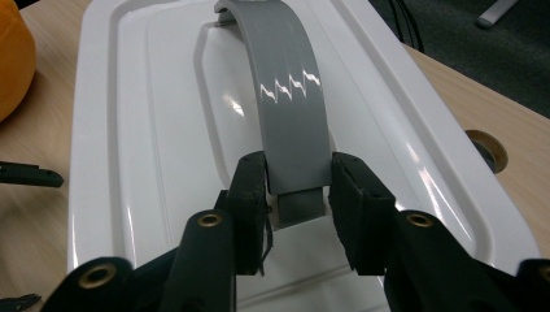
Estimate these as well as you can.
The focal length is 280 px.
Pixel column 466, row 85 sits 32 centimetres from the camera.
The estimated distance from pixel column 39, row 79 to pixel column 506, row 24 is 179 centimetres.
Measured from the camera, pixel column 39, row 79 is 32 centimetres away.
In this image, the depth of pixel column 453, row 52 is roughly 125 centimetres.
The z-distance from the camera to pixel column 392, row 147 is 23 centimetres.
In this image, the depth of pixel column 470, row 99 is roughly 31 centimetres.
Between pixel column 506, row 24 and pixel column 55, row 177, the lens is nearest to pixel column 55, row 177.
